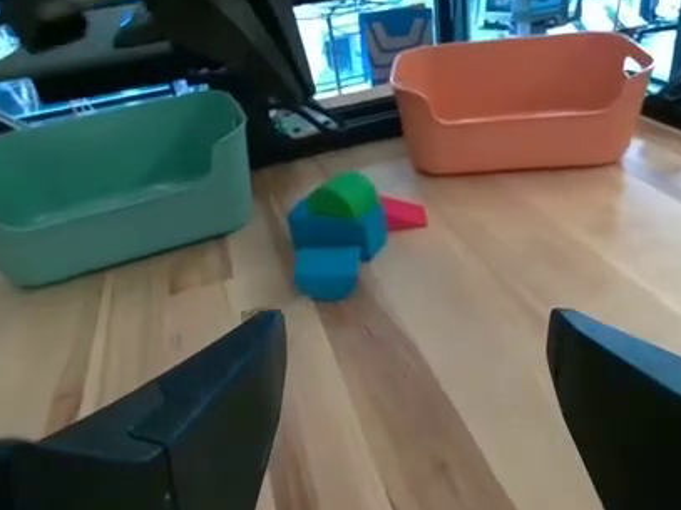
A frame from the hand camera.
Give me the fingertip distance to the green block at (345, 198). Answer in cm. Roughly is fine.
Answer: 24
What's the distance between the gripper's fingertips and the small blue block at (325, 265), in cm? Roughly is fine.
Answer: 22
Quick one: depth of the red block at (407, 218), in cm? Roughly is fine.
Answer: 39
